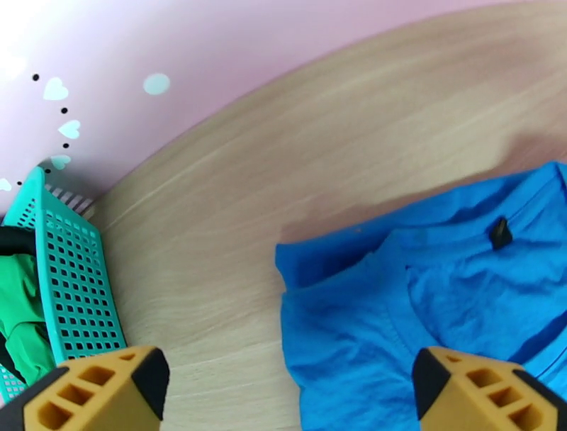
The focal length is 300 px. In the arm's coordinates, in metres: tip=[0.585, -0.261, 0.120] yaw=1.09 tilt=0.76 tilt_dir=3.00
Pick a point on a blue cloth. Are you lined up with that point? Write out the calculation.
Blue cloth: at (412, 278)
Going straight down, the gripper lands at: (329, 336)
Offset right in the picture ≈ 0.048 m
Offset up in the picture ≈ 0.032 m
Picture right, in the arm's axes = (cos(yaw), sin(yaw)) = (cos(1.09), sin(1.09)) = (0.462, 0.887)
Picture up, in the arm's axes = (-sin(yaw), cos(yaw)) = (-0.887, 0.462)
Move = offset right · picture right + offset up · picture up = 0.048 · (0.462, 0.887) + 0.032 · (-0.887, 0.462) = (-0.006, 0.057) m
Target = tip + move = (0.585, -0.261) + (-0.006, 0.057) = (0.579, -0.204) m
Length of the move = √((-0.006)² + 0.057²) = 0.057 m
Lined up (within 0.02 m)? 0.057 ≥ 0.02, so no
